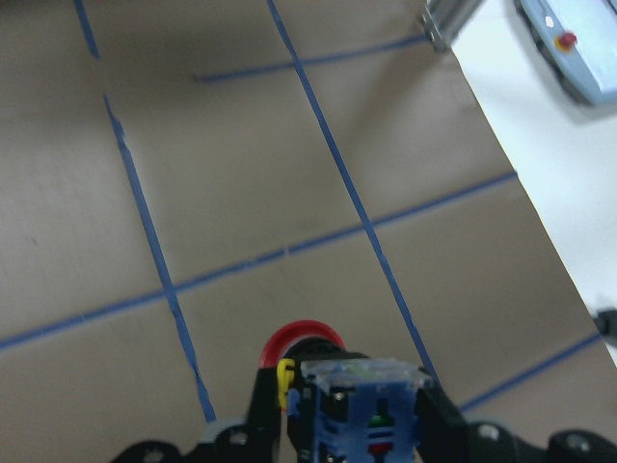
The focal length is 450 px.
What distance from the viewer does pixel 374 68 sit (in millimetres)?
619

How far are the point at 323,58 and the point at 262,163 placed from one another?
0.18 m

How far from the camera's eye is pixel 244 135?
54.5 cm

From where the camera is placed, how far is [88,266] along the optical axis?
0.46 meters

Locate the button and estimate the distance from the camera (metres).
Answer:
(301, 329), 0.207 metres

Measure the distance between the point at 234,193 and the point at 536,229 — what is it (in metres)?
0.40

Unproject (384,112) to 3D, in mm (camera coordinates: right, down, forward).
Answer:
(100, -162, 600)

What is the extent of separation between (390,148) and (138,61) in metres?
0.33

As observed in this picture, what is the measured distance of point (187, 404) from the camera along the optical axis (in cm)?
44.3

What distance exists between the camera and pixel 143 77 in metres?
0.54

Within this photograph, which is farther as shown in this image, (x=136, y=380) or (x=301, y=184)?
(x=301, y=184)

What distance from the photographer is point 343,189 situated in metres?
0.55

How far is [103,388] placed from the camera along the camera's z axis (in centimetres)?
43.2

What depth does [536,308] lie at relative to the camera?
0.56 meters

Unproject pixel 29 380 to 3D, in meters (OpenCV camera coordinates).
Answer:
(-0.265, 0.139, 0.420)

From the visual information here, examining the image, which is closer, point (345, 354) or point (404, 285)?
point (345, 354)

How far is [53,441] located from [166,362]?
11.8 centimetres

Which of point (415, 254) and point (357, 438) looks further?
point (415, 254)
